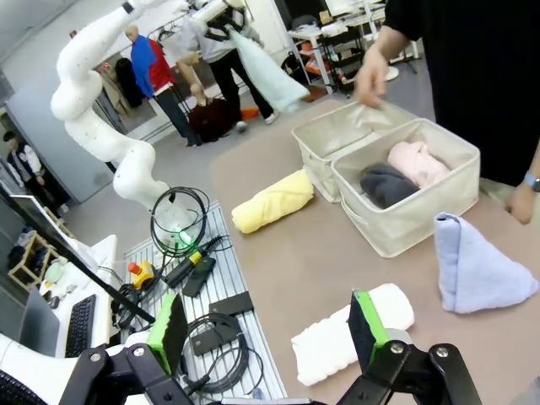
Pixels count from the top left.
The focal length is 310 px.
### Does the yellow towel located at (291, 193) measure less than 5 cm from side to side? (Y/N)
N

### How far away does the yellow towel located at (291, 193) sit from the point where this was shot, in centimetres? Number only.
77.5

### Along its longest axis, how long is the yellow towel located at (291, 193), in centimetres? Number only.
22.0

